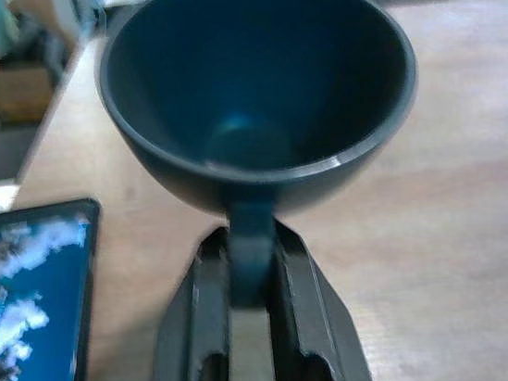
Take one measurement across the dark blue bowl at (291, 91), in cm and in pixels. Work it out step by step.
Actual span ≈ 7.6 cm
Edge pixels: (101, 91), (412, 91)
Span in pixels = 412 - 101 = 311 px
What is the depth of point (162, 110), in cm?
14.0
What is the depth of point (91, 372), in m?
0.17
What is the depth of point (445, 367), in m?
0.16
